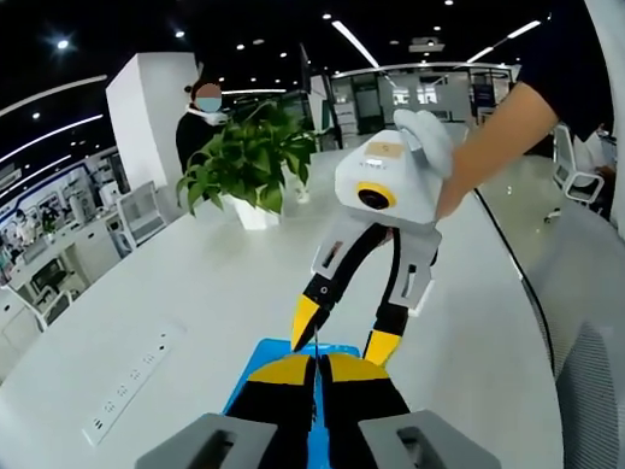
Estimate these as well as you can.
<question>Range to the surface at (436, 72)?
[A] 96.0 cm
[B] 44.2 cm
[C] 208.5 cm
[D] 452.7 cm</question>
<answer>D</answer>
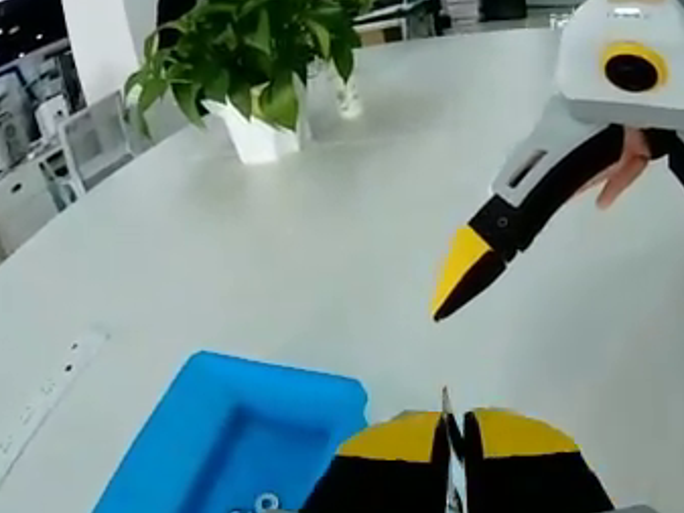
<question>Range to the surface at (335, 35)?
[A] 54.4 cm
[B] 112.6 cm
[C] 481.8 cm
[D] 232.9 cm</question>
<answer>A</answer>
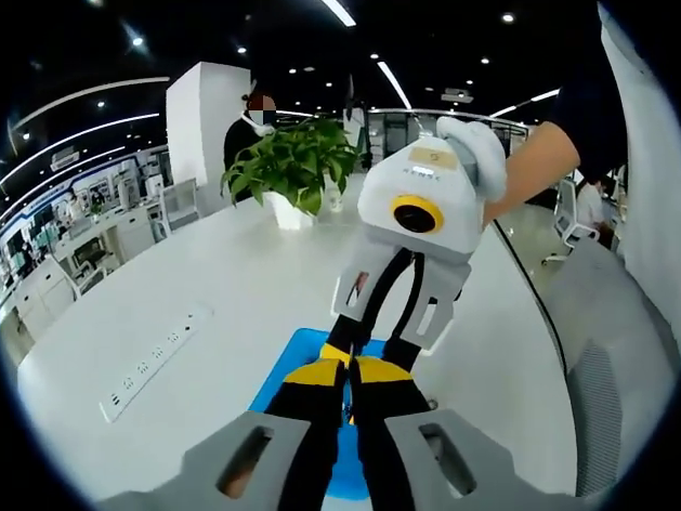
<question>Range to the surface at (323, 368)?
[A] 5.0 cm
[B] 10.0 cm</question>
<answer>B</answer>
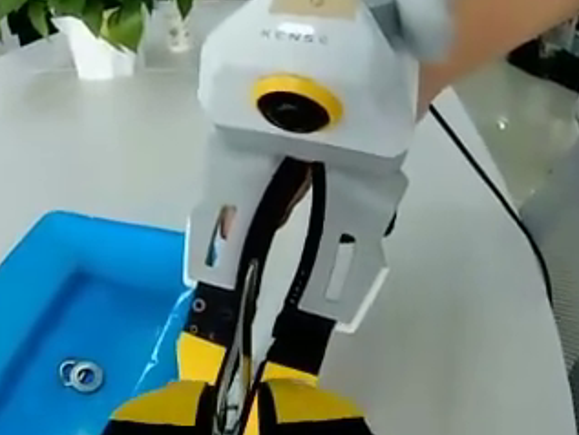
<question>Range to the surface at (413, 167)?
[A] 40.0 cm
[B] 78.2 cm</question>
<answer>A</answer>
